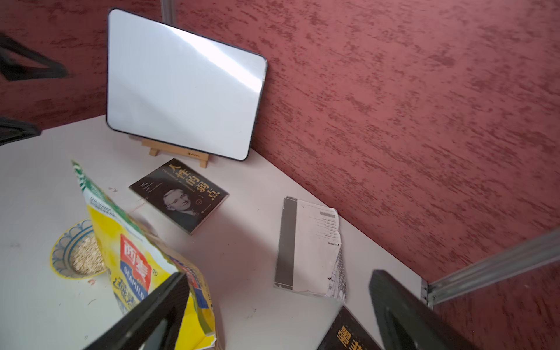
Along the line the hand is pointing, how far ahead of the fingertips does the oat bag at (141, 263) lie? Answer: Estimated 10.1 centimetres.
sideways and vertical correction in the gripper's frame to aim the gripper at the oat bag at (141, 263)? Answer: Go 16.4 centimetres to the left and 10.9 centimetres down.
